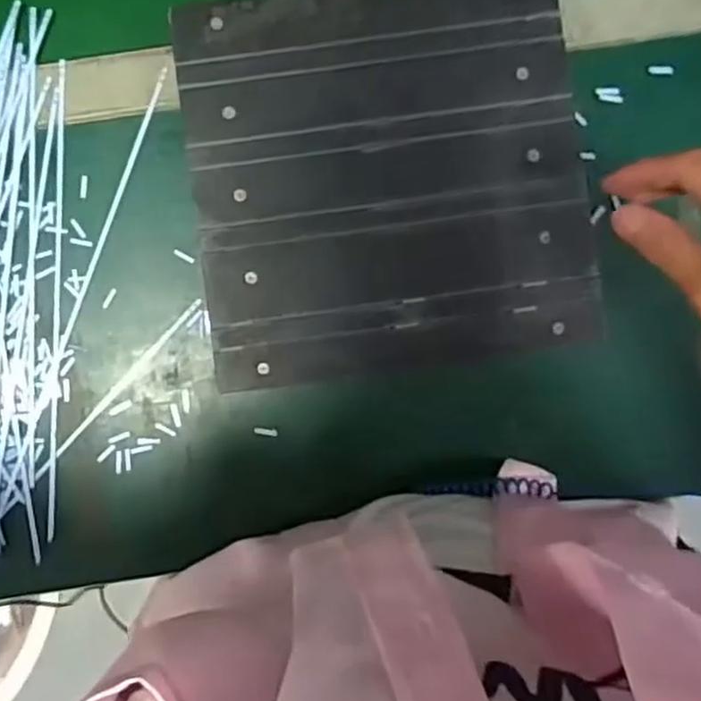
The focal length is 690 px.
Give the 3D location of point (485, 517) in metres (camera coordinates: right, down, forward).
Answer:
(0.069, 0.086, 0.400)

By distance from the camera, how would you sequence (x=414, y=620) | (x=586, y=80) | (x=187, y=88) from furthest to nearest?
(x=586, y=80) → (x=187, y=88) → (x=414, y=620)

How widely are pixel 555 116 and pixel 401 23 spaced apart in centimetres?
11.5

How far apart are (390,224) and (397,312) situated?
0.06 meters

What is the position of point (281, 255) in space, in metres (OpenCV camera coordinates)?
(-0.045, -0.061, 0.438)

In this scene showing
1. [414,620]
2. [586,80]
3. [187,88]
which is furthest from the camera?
[586,80]

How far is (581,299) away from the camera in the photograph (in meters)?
0.47

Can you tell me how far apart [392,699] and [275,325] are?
0.26m

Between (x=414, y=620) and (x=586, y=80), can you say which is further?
(x=586, y=80)

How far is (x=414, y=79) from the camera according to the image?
1.443 ft

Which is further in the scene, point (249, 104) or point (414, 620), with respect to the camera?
point (249, 104)

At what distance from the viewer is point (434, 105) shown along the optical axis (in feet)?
1.47

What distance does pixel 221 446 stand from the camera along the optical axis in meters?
0.46

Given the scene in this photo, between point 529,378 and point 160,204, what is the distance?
0.26 metres

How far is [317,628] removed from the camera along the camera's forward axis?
23.5 centimetres

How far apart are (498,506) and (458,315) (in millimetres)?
115

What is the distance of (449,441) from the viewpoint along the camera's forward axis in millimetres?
458

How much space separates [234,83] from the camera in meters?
0.42

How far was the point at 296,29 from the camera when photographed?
1.376 feet

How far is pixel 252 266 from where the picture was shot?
0.43 metres

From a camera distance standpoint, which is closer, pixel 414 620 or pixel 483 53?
pixel 414 620

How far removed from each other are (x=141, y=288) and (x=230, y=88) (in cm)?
14.1

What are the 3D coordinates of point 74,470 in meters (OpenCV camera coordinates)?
(-0.178, 0.078, 0.437)
